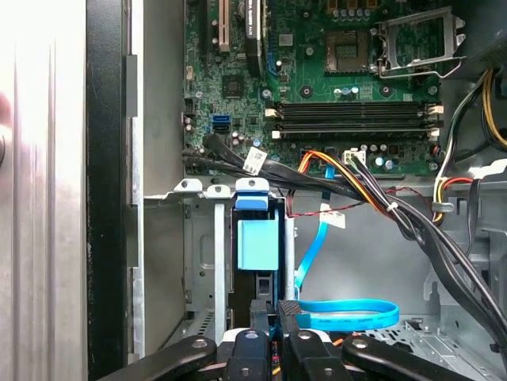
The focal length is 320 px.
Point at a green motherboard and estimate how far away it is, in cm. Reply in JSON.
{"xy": [318, 79], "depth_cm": 30.1}
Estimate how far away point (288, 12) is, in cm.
30.4
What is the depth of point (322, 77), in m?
0.30
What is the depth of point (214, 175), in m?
0.32
